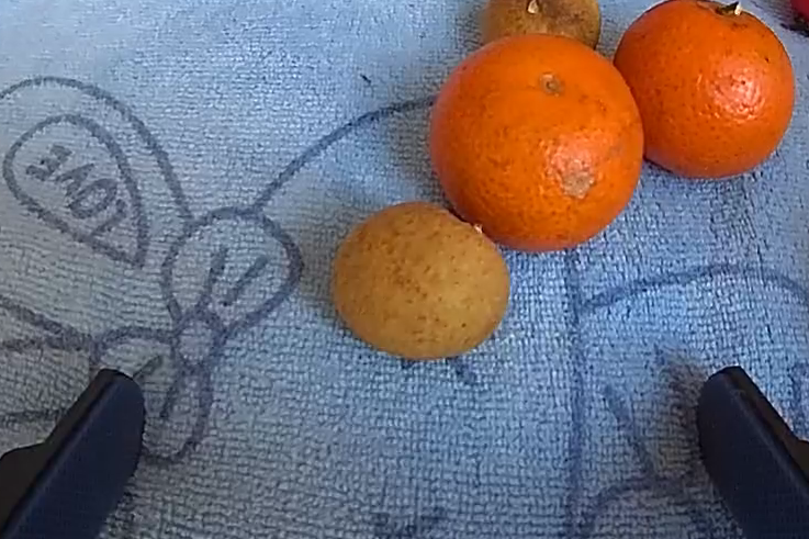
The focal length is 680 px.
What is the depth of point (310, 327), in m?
0.115
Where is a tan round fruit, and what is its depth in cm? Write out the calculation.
Location: (419, 283)
Edge pixels: (344, 240), (495, 329)
Span in pixels = sqrt((495 - 344)^2 + (329 - 240)^2) = 175 px
Actual span: about 2.7 cm
Distance from the camera = focal length * actual span / span in pixels = 680 * 2.7 / 175 = 10.5 cm
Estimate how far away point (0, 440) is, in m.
0.099
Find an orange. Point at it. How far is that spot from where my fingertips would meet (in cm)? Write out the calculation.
Where the fingertips would meet: pixel (413, 363), depth: about 13.1 cm
Orange: pixel (535, 130), depth: about 10.7 cm
Forward = object depth - fingertip depth = 10.7 - 13.1 = -2.4 cm
Right of the fingertips: about 1.9 cm
Down from the fingertips: about -4.4 cm
Distance = sqrt(forward^2 + right^2 + down^2) = sqrt((-2.4)^2 + 1.9^2 + (-4.4)^2) = 5.4 cm
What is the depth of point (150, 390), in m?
0.107
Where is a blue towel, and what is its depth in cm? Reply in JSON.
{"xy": [53, 80], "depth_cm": 15.1}
